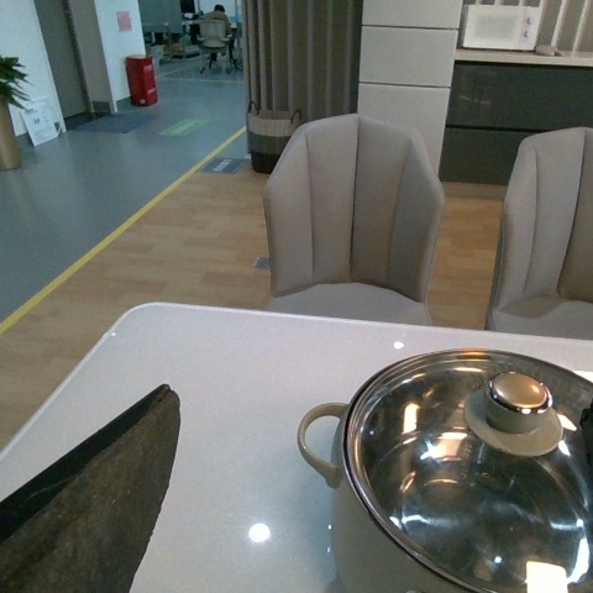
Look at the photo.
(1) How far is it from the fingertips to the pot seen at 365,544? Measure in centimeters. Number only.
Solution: 28.0
